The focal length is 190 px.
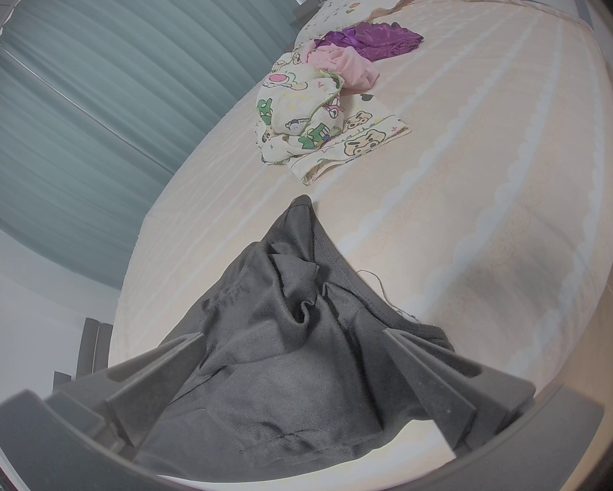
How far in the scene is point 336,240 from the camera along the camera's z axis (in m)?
0.18

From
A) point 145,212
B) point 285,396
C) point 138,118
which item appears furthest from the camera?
point 145,212

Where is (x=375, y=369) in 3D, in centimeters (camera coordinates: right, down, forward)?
(4.3, 7.5, 10.3)

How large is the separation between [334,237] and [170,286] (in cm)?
35.3

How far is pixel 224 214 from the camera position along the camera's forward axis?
32.2 cm

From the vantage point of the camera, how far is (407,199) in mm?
153

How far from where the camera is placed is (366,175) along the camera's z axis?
0.19 m

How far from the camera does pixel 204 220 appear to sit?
14.40 inches

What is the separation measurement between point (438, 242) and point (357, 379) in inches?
4.16

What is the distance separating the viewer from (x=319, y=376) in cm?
11.6

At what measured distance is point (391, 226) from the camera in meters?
0.15

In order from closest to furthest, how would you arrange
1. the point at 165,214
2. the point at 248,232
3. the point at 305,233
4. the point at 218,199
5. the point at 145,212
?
the point at 305,233 < the point at 248,232 < the point at 218,199 < the point at 165,214 < the point at 145,212

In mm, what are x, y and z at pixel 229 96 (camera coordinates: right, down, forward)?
(-557, -1123, 1147)

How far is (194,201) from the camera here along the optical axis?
468mm

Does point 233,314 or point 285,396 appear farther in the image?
point 233,314

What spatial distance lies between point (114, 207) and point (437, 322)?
2.11m

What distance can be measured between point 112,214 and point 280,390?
206.9 centimetres

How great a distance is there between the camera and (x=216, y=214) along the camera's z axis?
342 mm

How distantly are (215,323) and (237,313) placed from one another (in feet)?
0.12

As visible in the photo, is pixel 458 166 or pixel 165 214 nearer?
pixel 458 166

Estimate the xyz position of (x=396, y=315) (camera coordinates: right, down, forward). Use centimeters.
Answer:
(6.0, 4.6, 11.9)

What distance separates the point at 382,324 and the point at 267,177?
0.27m

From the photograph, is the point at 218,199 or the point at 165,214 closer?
the point at 218,199
